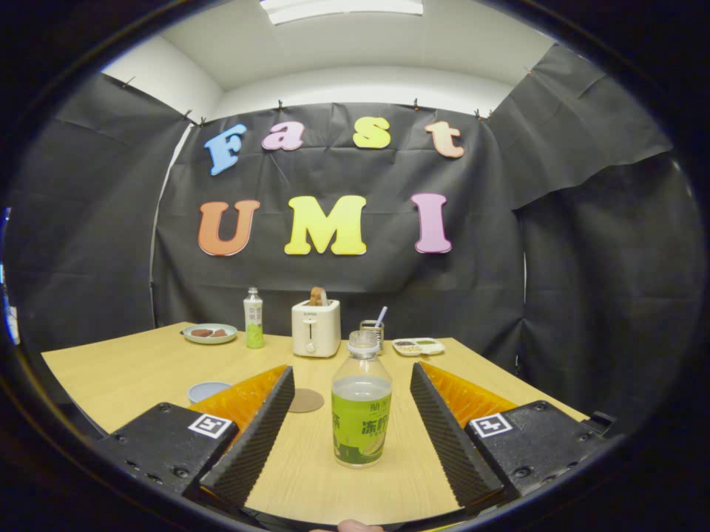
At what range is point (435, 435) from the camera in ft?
0.26

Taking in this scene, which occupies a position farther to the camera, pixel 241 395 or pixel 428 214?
pixel 428 214

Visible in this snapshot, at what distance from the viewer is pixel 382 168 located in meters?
1.01

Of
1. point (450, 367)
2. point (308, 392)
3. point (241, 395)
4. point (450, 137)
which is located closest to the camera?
point (241, 395)

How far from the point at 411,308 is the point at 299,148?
101.8 cm

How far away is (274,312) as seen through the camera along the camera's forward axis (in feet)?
3.06

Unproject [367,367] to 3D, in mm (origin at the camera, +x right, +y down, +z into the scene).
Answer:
(11, 104, 194)

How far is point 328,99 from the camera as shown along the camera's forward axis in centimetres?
110.7

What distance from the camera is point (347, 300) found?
3.081 feet

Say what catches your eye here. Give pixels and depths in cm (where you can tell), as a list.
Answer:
- bottle (361, 414): 17.1 cm
- table (120, 369)

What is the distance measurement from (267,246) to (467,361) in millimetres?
901

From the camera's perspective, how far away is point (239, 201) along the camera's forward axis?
1.01 m

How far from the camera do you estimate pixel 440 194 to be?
3.119ft

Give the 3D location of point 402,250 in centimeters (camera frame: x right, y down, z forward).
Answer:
(19.1, -7.4, 94.3)

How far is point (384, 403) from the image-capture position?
18.0cm

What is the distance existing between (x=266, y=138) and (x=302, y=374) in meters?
1.27

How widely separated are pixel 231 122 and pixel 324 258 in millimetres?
1228

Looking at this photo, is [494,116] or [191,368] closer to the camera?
[191,368]
